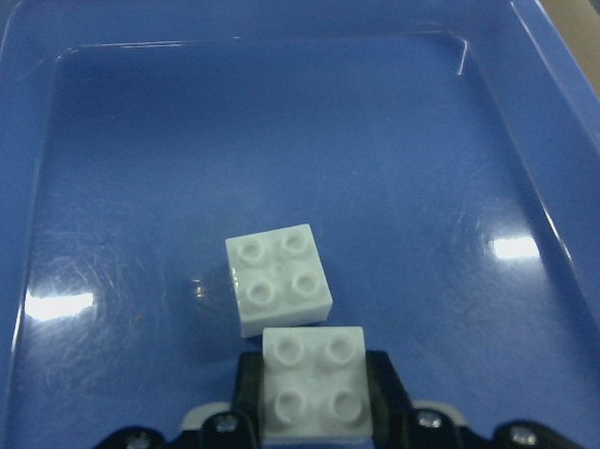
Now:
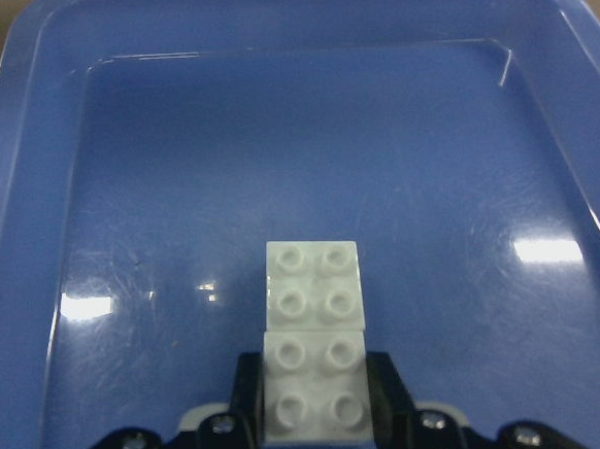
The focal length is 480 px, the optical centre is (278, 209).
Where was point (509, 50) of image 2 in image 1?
[465, 41]
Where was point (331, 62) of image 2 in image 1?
[295, 52]
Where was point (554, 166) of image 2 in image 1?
[504, 150]
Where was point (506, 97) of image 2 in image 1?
[462, 86]
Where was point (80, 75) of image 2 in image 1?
[49, 64]
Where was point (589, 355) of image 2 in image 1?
[530, 325]
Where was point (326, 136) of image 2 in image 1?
[288, 122]
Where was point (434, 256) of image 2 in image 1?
[388, 235]
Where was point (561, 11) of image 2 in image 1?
[511, 4]
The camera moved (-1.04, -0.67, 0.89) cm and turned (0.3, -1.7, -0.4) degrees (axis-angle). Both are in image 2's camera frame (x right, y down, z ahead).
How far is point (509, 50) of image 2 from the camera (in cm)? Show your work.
Same point in image 1: (465, 41)
Lens distortion: small
With the camera's turn undone = (465, 41) rotated by (-0.3, 1.7, 0.4) degrees = (482, 43)
Parallax in x = 482 - 509 = -27 px
Pixels from centre = 482 - 278 = 204 px
Depth = (focal length * move right - pixels from centre * move ahead) / parallax = (480 * (-1.04) - 204 * 0.89) / (-27) = (-499.2 - 181.56) / (-27) = -680.76 / (-27) = 25.2 cm
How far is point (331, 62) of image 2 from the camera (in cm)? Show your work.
Same point in image 1: (295, 52)
Lens distortion: small
With the camera's turn undone = (295, 52) rotated by (-0.3, 1.7, 0.4) degrees = (310, 55)
Parallax in x = 310 - 331 = -21 px
Pixels from centre = 310 - 278 = 32 px
Depth = (focal length * move right - pixels from centre * move ahead) / parallax = (480 * (-1.04) - 32 * 0.89) / (-21) = (-499.2 - 28.48) / (-21) = -527.68 / (-21) = 25.1 cm
